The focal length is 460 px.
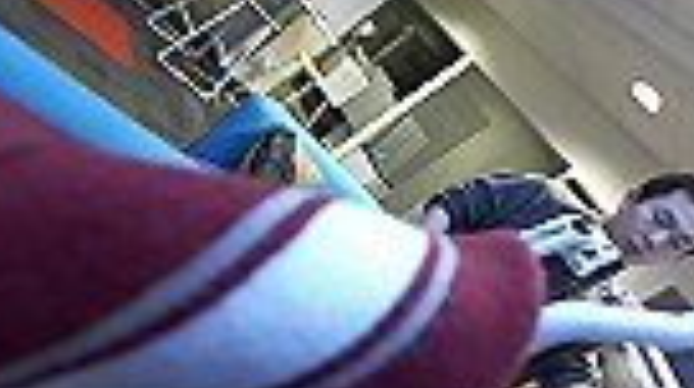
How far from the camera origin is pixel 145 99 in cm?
245.7

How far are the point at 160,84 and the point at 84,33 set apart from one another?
1.541ft

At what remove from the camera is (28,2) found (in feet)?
6.97

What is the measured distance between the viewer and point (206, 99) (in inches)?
124.23

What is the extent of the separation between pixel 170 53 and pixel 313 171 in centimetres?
193.1

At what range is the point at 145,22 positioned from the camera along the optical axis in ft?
10.18

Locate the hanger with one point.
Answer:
(676, 324)

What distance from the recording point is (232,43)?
133.34 inches

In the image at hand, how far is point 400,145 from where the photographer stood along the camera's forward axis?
3.97m

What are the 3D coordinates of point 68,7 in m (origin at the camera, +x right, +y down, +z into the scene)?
(-1.437, -0.961, 2.395)

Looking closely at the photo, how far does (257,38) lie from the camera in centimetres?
335.0

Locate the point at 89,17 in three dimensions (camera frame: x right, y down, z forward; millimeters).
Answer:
(-1389, -948, 2498)

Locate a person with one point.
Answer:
[660, 227]

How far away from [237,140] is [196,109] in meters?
1.38

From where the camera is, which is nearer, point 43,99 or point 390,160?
point 43,99

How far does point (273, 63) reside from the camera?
345.7 cm

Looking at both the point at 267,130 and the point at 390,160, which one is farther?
the point at 390,160

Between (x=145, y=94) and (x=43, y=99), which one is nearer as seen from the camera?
(x=43, y=99)

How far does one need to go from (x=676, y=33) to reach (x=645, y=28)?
0.441ft
